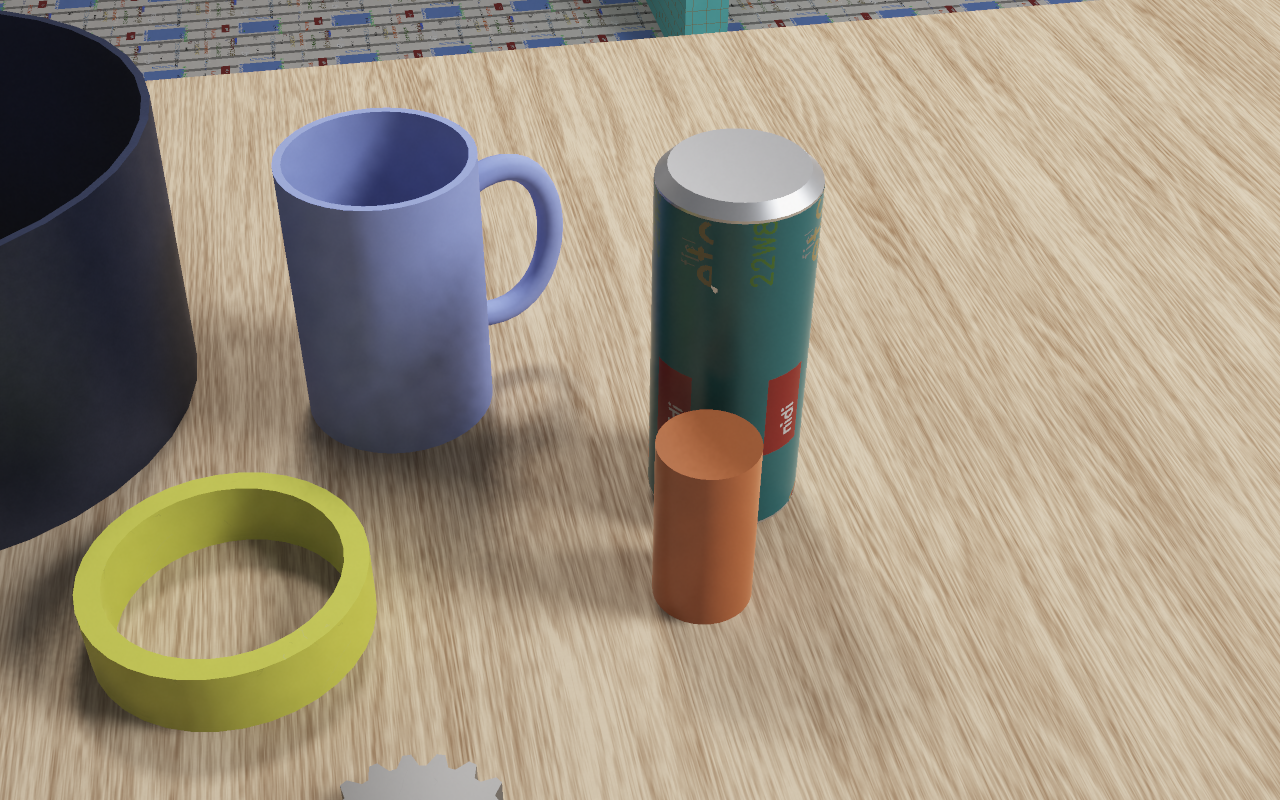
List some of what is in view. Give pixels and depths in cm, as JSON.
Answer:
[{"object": "can", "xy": [735, 290], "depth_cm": 46.9}]

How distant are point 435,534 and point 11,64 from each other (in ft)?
0.859

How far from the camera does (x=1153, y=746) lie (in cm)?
46.6

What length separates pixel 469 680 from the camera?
0.484 m

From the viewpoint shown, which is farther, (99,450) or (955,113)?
(955,113)

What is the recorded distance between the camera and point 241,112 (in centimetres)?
76.9

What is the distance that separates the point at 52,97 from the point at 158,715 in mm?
274

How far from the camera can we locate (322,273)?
0.522 metres

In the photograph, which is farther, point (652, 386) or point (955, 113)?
point (955, 113)

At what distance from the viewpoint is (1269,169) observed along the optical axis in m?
0.736

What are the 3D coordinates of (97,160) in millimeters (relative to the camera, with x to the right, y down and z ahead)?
(-219, -97, 616)

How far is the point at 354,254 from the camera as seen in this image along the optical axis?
0.513 m

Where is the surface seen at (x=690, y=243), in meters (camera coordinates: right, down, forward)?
(0.015, -0.048, 0.464)

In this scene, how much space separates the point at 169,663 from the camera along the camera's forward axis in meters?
0.457

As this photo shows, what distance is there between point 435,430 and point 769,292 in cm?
15.6

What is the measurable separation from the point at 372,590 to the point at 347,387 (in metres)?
0.088

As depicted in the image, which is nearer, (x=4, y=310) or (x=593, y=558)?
(x=4, y=310)

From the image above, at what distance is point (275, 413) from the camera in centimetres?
58.5
